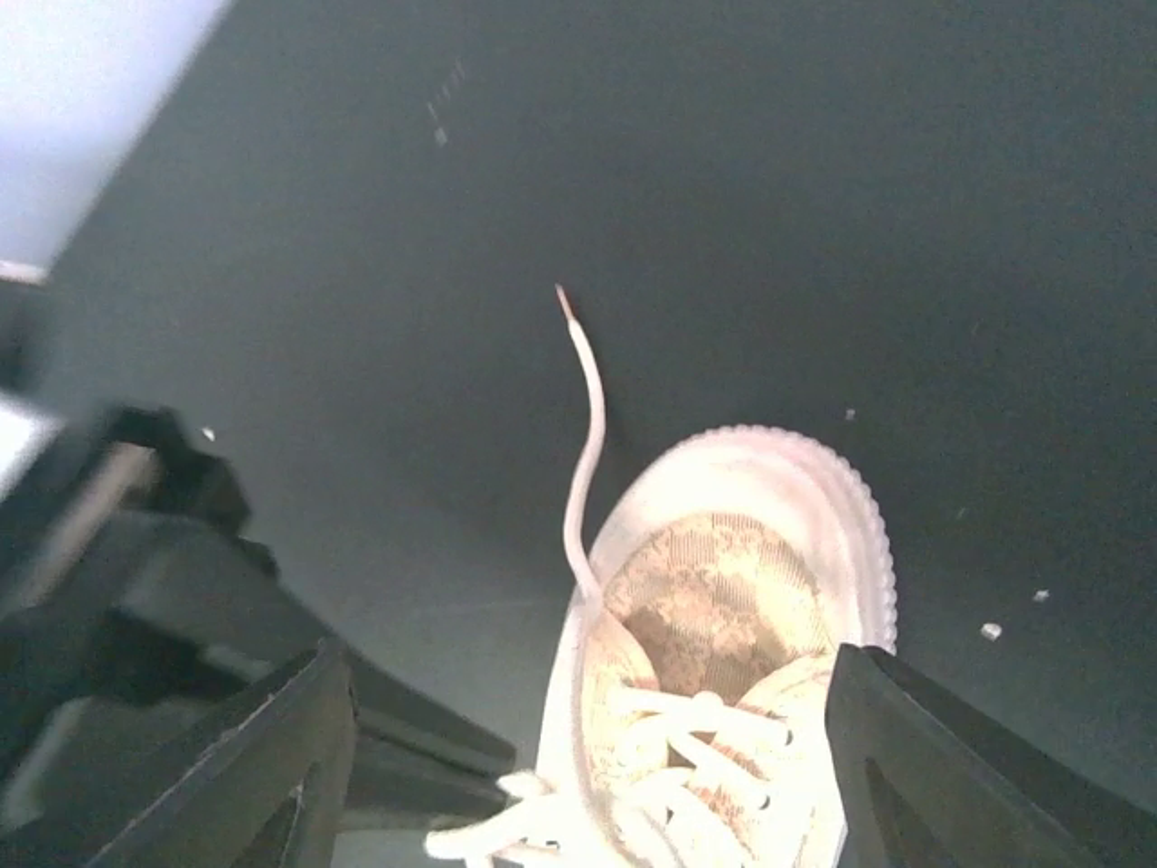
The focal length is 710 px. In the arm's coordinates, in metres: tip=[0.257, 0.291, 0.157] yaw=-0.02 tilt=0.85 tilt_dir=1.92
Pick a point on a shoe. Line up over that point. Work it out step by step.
Shoe: pixel (724, 597)
Going straight down, the gripper lands at: (742, 677)
Error right in the picture ≈ -0.003 m
Error up in the picture ≈ 0.022 m
Picture right, in the arm's axes = (cos(yaw), sin(yaw)) = (cos(-0.02), sin(-0.02)) = (1.000, -0.020)
Picture up, in the arm's axes = (-sin(yaw), cos(yaw)) = (0.020, 1.000)
Move = error right × picture right + error up × picture up = -0.003 × (1.000, -0.020) + 0.022 × (0.020, 1.000) = (-0.003, 0.022) m
New position = tip + move = (0.257, 0.291) + (-0.003, 0.022) = (0.254, 0.313) m
Length of the move = √((-0.003)² + 0.022²) = 0.022 m
Lined up to begin with (within 0.02 m)? 0.022 ≥ 0.02, so no
